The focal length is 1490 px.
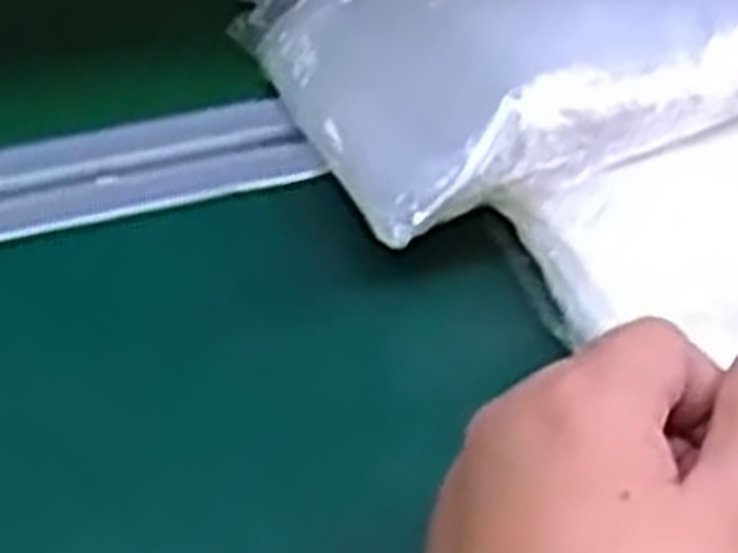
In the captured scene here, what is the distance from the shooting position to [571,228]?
410mm

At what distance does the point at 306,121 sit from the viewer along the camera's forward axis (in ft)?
1.520

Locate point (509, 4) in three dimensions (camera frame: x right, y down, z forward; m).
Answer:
(0.042, -0.081, 0.441)

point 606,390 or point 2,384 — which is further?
point 2,384

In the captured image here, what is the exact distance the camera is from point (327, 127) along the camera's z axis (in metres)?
0.450

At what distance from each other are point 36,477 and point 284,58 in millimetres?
156

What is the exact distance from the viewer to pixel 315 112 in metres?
0.458

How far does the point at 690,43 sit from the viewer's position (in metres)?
0.434

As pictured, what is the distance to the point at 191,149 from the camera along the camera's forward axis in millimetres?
481

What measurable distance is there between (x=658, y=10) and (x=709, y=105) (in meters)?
0.034

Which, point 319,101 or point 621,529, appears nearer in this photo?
point 621,529

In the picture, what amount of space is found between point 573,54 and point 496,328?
83mm

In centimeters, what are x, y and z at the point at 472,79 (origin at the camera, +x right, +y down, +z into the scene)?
(3.0, -5.7, 43.1)

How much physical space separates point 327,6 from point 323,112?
40 millimetres

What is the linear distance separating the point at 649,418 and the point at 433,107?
14.7 centimetres

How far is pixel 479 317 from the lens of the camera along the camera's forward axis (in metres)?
0.431

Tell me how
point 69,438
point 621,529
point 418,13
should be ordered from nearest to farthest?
point 621,529, point 69,438, point 418,13

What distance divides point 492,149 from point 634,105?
0.139 ft

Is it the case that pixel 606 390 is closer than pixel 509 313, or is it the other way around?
pixel 606 390

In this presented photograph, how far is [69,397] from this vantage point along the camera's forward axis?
0.418 meters

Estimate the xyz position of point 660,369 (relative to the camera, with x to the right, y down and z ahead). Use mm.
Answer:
(64, 20, 325)

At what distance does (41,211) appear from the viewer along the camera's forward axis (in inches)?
18.65

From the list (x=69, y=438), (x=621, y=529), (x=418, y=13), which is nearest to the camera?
(x=621, y=529)
